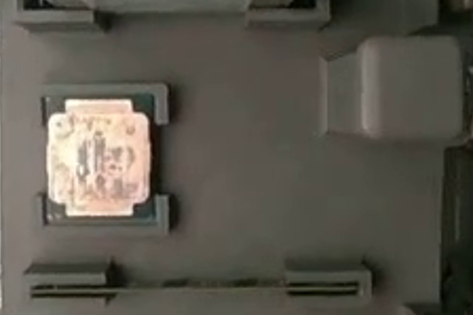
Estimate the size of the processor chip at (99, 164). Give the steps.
Actual span ≈ 4.9 cm
Edge pixels: (99, 100), (99, 216)
Span in the image = 216 - 100 = 116 px
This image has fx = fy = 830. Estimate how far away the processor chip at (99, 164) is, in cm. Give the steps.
Distance = focal length · actual span / span in the image = 830 · 4.9 / 116 = 35.1 cm
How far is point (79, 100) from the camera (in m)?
0.352
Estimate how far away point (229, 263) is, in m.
0.364
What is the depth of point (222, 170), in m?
0.364
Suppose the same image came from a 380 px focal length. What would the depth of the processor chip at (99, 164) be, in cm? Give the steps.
Distance = focal length · actual span / span in the image = 380 · 4.9 / 116 = 16.1 cm
